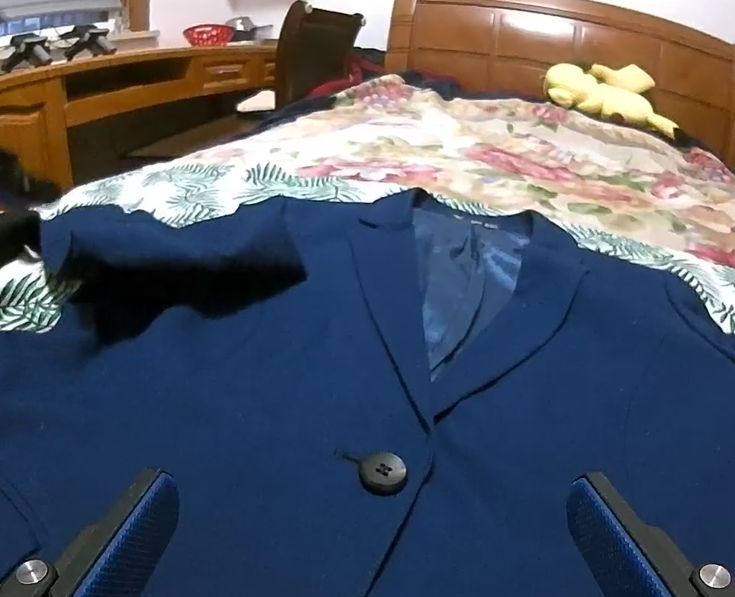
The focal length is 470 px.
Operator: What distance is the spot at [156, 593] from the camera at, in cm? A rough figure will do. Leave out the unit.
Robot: 12
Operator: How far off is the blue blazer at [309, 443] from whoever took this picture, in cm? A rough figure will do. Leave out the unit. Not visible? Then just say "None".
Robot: 19
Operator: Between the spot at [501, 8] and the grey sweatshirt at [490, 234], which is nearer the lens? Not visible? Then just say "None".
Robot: None
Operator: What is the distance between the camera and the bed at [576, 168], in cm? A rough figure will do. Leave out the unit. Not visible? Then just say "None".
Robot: 89
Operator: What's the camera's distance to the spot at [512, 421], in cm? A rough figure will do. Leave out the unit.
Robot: 22
